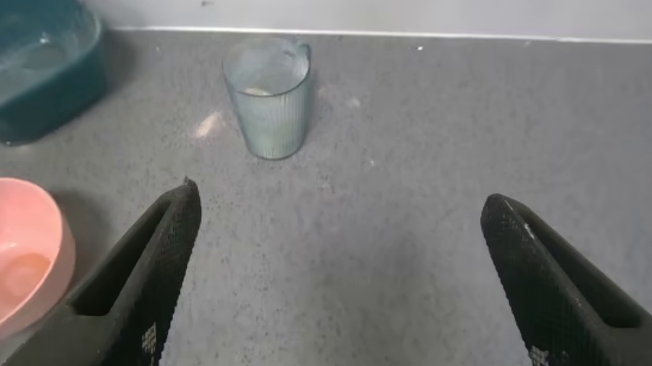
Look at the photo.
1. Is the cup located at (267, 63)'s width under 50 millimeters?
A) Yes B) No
B
